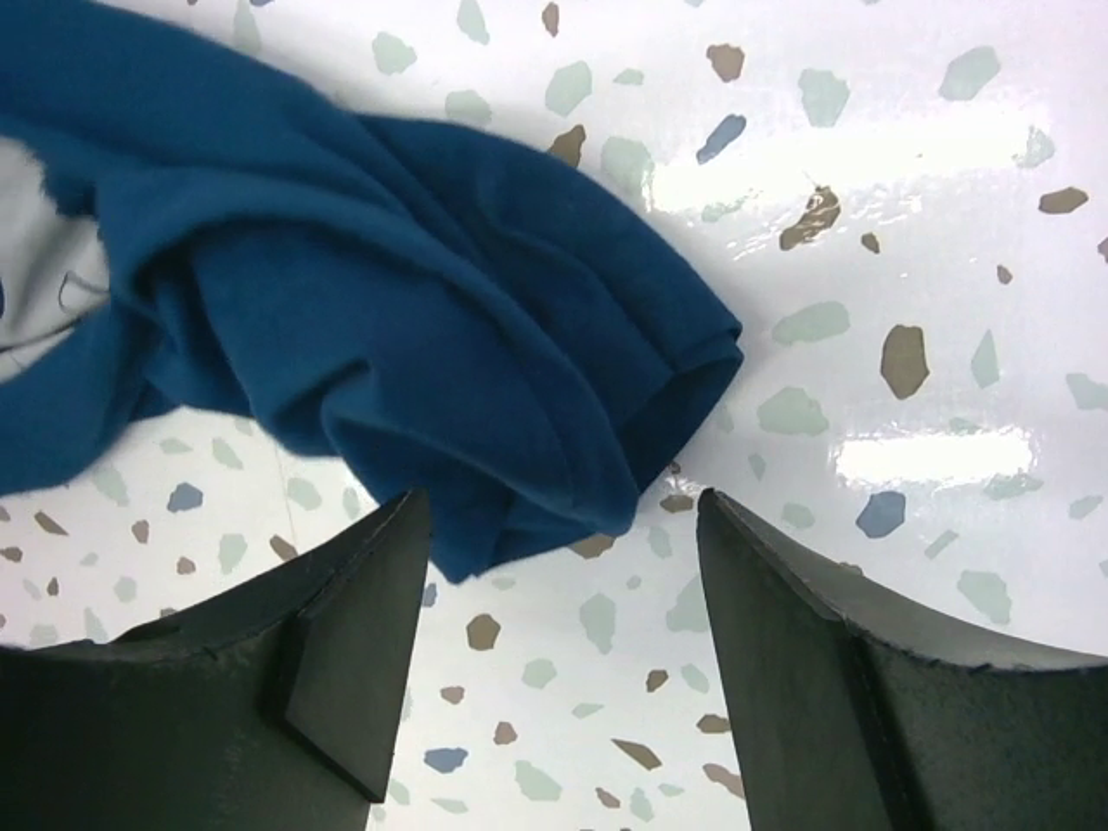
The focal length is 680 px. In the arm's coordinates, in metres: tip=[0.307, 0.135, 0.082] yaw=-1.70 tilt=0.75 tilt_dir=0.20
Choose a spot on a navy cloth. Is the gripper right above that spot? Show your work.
Navy cloth: at (433, 307)
Going straight down, the gripper lands at: (599, 471)
Offset right in the image ≈ -0.041 m
Offset up in the image ≈ 0.043 m
Image right, in the arm's axes = (cos(yaw), sin(yaw)) = (cos(-1.70), sin(-1.70)) = (-0.129, -0.992)
Image up, in the arm's axes = (-sin(yaw), cos(yaw)) = (0.992, -0.129)
Move = offset right × image right + offset up × image up = -0.041 × (-0.129, -0.992) + 0.043 × (0.992, -0.129) = (0.048, 0.035) m
Goal = tip + move = (0.307, 0.135) + (0.048, 0.035) = (0.355, 0.170) m
Distance to move = √(0.048² + 0.035²) = 0.059 m
Lined up (within 0.02 m)? 0.059 ≥ 0.02, so no
